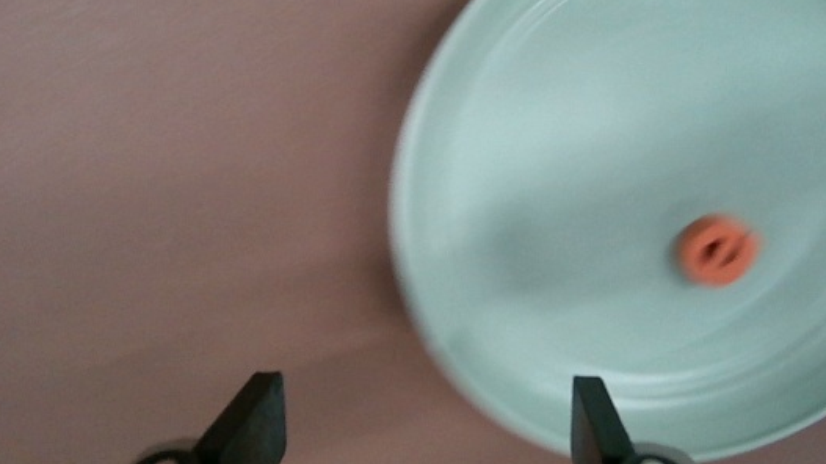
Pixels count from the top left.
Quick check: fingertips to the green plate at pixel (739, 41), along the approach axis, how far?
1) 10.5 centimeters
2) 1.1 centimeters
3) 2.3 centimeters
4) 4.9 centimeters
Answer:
4
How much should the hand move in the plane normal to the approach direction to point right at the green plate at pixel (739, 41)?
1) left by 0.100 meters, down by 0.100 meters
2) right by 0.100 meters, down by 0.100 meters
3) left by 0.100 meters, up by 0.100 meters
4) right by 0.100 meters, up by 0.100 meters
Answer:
4
